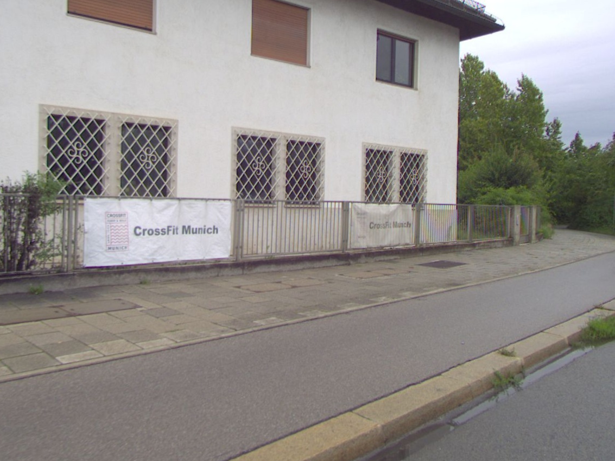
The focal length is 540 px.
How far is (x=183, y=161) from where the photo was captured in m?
10.8

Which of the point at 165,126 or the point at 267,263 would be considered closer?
the point at 267,263

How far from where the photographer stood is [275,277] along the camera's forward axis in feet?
27.9

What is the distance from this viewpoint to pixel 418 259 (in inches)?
477

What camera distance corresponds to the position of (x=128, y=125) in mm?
9944

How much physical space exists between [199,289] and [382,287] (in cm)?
272

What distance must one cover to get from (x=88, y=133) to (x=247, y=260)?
386 centimetres

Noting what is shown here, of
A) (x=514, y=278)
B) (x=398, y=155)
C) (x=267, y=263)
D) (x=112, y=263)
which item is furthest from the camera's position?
(x=398, y=155)

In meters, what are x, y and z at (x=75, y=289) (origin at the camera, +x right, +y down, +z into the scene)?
(-2.95, 0.73, 6.60)

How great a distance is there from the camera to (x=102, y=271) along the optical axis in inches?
275

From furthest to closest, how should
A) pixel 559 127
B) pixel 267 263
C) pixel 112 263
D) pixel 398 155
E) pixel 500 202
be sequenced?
1. pixel 559 127
2. pixel 500 202
3. pixel 398 155
4. pixel 267 263
5. pixel 112 263

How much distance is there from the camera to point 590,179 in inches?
2191

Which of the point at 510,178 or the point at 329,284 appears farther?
the point at 510,178

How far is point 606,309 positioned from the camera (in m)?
7.90

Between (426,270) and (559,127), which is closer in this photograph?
(426,270)

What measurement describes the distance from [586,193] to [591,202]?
2.59m

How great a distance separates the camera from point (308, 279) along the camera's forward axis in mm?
8648

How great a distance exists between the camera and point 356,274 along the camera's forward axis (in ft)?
31.0

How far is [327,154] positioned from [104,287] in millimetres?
7739

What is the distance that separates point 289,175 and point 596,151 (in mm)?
51914

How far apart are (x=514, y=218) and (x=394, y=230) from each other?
270 inches

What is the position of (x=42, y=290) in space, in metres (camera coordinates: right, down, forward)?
(-3.28, 0.73, 6.34)

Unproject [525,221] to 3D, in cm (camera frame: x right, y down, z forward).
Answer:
(690, -31, 1836)
